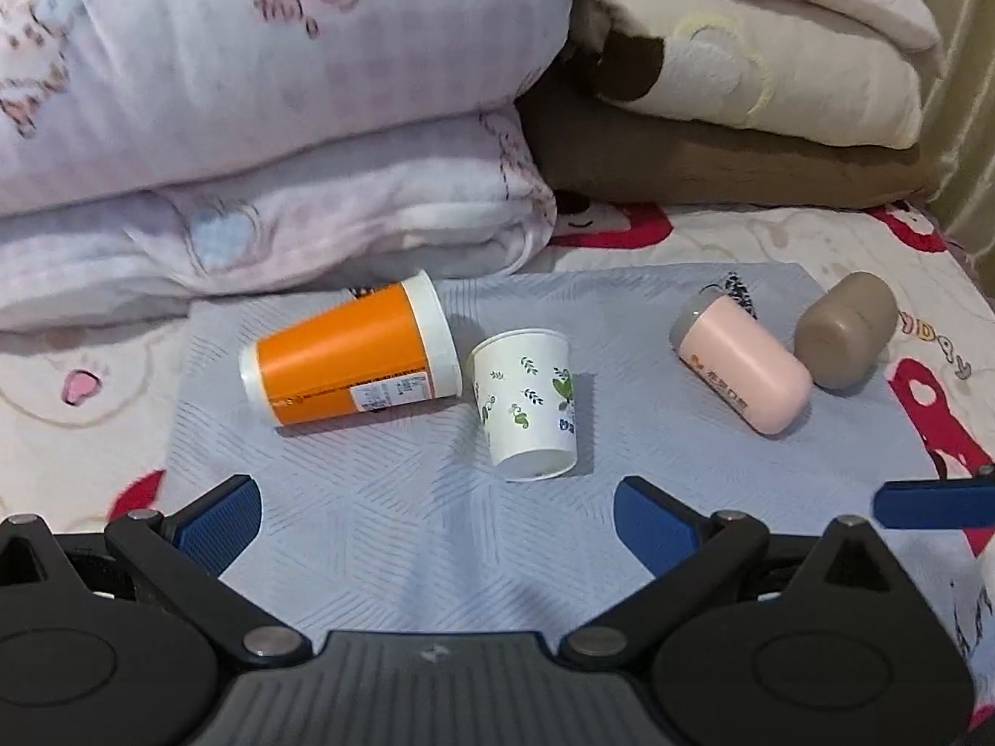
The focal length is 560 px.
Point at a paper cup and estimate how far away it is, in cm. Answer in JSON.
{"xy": [527, 404], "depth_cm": 31.8}
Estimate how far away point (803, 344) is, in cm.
37.8
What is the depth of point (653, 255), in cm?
50.3
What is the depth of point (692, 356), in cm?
37.6
